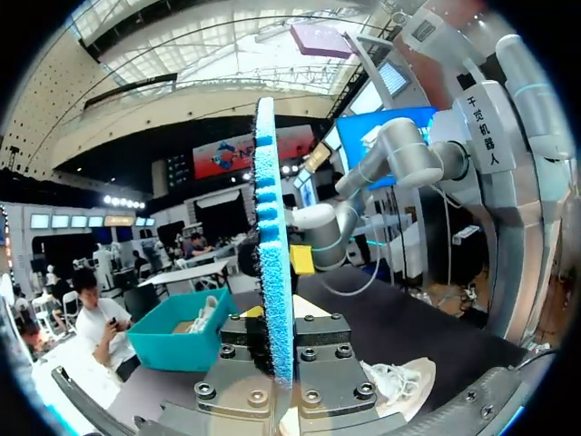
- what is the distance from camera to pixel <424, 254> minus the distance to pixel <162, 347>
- 1.31 m.
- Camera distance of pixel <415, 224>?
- 2.08 m.
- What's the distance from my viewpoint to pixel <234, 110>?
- 4.95 m.
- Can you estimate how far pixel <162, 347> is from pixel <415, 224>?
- 2.63 m.
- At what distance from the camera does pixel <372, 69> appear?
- 1.54 m.
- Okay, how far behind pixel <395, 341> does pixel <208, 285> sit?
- 2.62 m.
